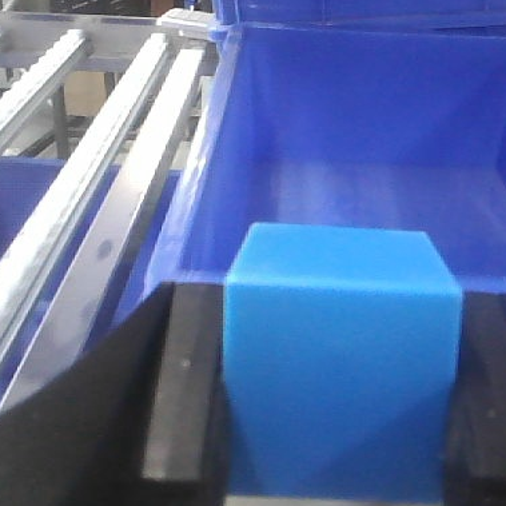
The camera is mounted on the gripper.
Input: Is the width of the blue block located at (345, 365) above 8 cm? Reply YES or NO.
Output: NO.
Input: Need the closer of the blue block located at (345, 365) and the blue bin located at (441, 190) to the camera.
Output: That would be the blue block.
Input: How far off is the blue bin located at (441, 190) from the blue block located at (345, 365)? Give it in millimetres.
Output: I get 694 mm.
